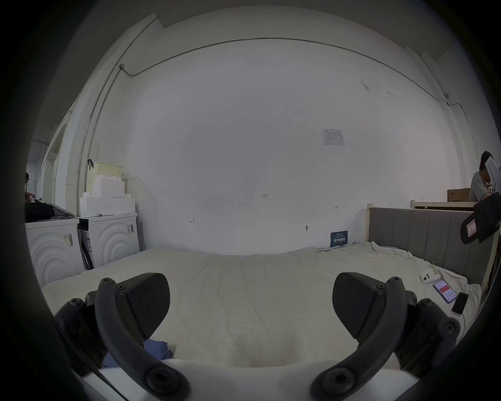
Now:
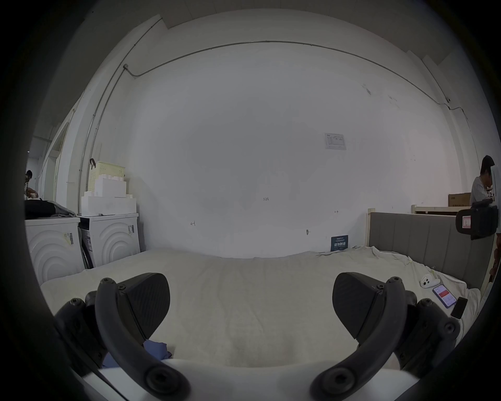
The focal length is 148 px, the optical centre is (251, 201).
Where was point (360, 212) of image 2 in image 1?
[359, 207]
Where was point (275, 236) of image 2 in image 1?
[275, 233]
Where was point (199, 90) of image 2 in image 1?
[196, 88]
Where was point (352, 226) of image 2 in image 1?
[352, 222]
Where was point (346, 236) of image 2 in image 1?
[345, 232]
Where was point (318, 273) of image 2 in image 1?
[318, 269]
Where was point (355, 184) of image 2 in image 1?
[354, 180]
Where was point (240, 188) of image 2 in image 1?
[239, 185]
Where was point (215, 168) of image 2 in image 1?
[213, 165]
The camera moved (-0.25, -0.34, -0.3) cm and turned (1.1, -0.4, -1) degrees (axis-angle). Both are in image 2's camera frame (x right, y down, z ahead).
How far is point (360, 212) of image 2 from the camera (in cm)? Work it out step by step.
In image 1: (359, 207)
Lens distortion: too large to triangulate
Depth ≈ 111.0 cm
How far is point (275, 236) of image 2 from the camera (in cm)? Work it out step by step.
In image 1: (275, 233)
Lens distortion: small
Corrected for the turn = (275, 233) rotated by (-1.1, 0.4, 1) degrees = (276, 236)
Shift in x = 276 − 275 = 1 px, too small to triangulate
Depth ≈ 116.9 cm
